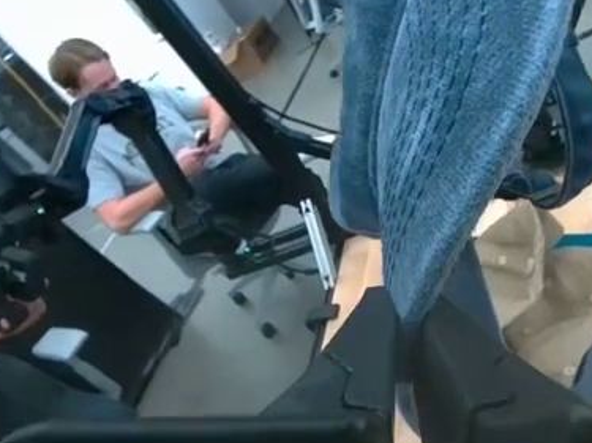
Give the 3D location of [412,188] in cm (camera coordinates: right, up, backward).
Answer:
(2.2, 0.6, -9.5)

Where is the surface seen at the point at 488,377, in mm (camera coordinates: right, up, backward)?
(25, -21, -65)

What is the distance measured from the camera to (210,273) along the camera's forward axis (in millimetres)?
3138

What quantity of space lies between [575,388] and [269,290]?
85.14 inches

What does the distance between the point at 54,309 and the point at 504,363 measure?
255.5 centimetres

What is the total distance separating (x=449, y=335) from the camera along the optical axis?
7.8cm

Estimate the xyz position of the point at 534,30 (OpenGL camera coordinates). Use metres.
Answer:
(0.037, 0.030, -0.076)

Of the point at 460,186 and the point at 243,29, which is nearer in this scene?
the point at 460,186

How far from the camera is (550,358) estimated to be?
16.69 inches

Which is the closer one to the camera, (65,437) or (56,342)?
(65,437)

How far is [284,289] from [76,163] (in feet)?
5.933

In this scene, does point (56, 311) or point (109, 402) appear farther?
point (56, 311)

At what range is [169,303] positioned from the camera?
303.8 centimetres

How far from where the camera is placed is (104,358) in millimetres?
2468

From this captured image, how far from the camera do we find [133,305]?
2.730 meters

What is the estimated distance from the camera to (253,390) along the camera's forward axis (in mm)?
2108

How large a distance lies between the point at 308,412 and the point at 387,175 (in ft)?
0.195

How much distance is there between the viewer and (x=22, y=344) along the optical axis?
1.879m

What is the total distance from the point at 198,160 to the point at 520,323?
5.446 ft

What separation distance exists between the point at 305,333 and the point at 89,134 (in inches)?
60.30

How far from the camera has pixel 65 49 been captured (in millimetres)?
1995

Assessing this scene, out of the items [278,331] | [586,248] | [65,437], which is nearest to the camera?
[65,437]

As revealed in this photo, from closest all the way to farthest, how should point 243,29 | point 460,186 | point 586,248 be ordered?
1. point 460,186
2. point 586,248
3. point 243,29
